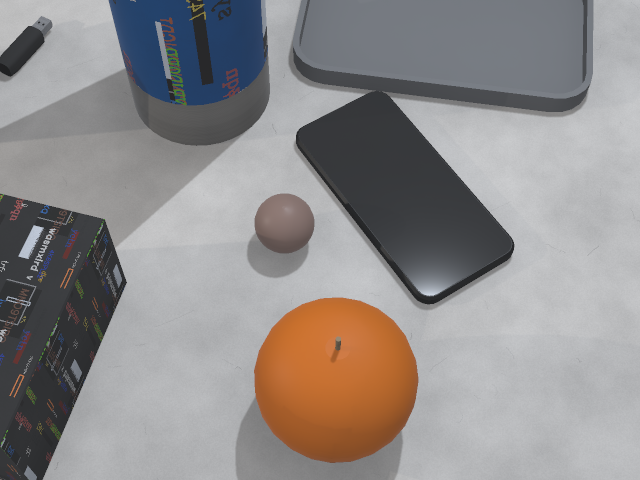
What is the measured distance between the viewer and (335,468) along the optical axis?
495mm

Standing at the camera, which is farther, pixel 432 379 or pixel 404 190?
pixel 404 190

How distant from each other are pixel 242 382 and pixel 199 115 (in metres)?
0.163

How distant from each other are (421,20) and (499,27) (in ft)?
0.172

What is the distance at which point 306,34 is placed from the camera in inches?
25.27

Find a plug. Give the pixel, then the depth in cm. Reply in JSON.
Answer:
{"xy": [24, 46], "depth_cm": 62.2}

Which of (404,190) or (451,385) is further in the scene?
(404,190)

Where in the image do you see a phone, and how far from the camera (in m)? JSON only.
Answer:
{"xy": [404, 197], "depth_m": 0.570}

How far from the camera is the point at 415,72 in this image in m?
0.626

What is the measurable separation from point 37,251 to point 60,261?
0.013m

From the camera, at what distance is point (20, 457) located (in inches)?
17.88

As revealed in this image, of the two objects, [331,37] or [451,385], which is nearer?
[451,385]

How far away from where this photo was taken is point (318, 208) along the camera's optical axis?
576 millimetres

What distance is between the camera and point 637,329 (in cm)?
53.7

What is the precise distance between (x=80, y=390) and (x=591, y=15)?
40.4 centimetres

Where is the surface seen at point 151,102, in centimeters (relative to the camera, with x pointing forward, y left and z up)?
(57.4, 10.1, 8.2)

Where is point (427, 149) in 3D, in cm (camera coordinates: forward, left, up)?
(58.8, -6.6, 5.5)

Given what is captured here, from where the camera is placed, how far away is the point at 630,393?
20.38 inches

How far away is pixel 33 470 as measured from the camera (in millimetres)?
475
